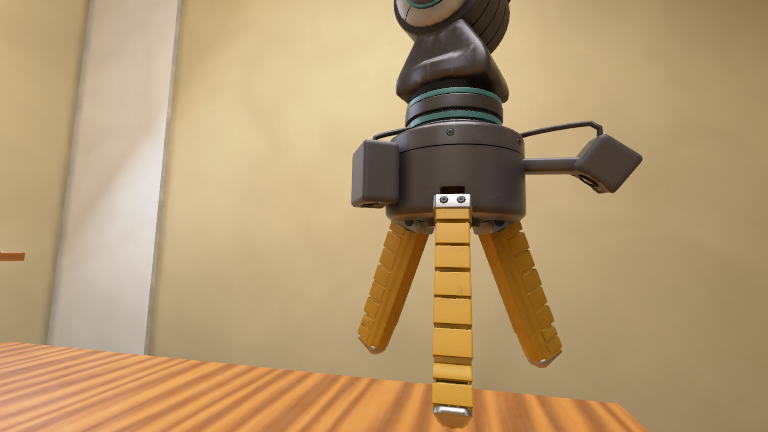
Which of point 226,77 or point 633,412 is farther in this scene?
point 226,77

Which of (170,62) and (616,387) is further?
(170,62)

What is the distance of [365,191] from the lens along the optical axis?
0.617ft

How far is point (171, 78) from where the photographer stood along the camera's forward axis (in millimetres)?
1491

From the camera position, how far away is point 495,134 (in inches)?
7.27

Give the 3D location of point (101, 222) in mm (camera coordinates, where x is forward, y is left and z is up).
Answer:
(1474, 1222, -28)

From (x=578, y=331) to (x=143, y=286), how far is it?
1.632 metres

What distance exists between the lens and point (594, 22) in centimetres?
116.7

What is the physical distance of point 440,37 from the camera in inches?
8.26

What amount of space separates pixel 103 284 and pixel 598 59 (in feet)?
6.873

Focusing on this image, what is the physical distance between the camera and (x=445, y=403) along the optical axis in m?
0.137

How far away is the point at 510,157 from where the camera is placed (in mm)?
188

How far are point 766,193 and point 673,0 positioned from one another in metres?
0.678

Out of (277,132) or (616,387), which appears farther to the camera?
(277,132)

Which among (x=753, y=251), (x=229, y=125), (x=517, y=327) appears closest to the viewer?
(x=517, y=327)

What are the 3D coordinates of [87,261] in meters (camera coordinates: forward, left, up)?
(1.466, 1.276, -0.196)

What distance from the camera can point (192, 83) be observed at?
4.861ft

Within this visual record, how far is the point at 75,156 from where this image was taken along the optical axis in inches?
60.80

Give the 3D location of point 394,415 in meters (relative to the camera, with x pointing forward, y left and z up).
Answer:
(0.540, -0.017, -0.316)

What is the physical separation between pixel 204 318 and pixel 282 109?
887 mm

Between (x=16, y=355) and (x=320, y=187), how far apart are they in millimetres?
906

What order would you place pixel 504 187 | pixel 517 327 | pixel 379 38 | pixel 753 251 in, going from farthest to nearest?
pixel 379 38, pixel 753 251, pixel 517 327, pixel 504 187

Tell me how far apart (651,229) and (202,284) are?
5.272ft
